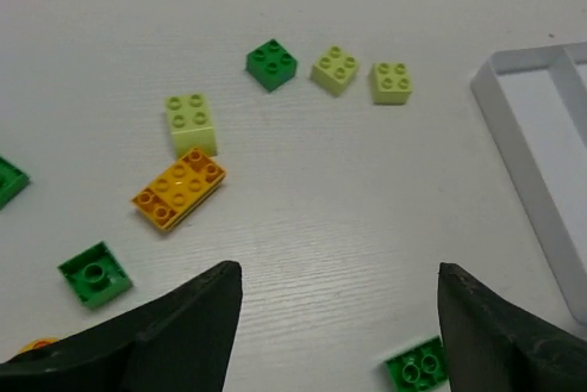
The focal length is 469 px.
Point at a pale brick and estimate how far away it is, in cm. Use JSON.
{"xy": [192, 123], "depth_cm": 36.0}
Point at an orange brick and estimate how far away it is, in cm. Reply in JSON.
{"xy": [179, 189], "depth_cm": 34.0}
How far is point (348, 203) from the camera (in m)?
0.390
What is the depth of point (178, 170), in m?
0.344
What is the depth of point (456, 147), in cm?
43.8
